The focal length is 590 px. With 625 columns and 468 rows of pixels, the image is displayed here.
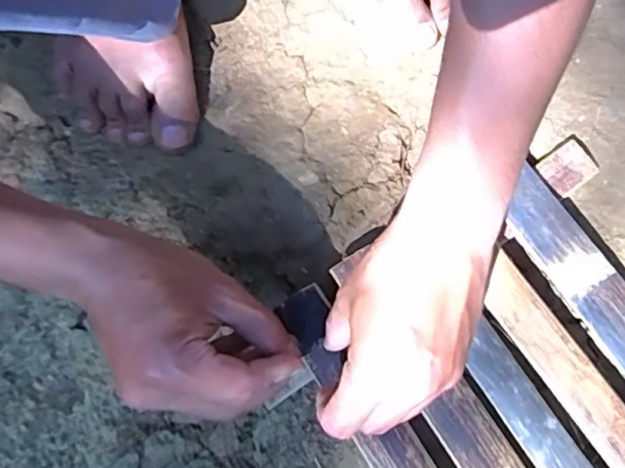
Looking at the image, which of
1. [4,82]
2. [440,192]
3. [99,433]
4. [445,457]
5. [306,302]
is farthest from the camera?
[4,82]

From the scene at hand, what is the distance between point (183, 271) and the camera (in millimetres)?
351

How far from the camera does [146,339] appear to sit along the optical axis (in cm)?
33.0

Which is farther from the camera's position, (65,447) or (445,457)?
(65,447)

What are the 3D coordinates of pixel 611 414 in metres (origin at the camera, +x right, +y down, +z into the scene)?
(0.191, 0.116, 0.349)

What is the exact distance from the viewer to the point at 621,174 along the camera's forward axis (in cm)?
40.3

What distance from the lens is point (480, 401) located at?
373 millimetres

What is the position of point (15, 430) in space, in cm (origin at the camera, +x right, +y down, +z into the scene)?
(-19.8, 13.5, 46.2)

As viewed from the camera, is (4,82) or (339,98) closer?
(339,98)

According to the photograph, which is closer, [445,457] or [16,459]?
[445,457]

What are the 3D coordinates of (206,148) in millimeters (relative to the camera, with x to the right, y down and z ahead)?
(-76, -66, 473)

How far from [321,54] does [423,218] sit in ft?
0.752

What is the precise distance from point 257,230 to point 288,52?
14.4 cm

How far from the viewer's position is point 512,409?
1.205ft

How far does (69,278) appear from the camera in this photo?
35.4cm

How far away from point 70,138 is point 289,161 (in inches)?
6.70

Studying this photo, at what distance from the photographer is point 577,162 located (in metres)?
0.401

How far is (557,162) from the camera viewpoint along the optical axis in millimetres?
404

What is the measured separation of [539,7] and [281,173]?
0.253m

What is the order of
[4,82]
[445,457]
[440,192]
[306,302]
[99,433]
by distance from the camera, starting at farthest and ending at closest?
[4,82] → [99,433] → [306,302] → [445,457] → [440,192]

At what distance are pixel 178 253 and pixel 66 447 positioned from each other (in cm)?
19.3

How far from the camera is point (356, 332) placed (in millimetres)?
311

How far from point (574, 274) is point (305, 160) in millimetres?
214
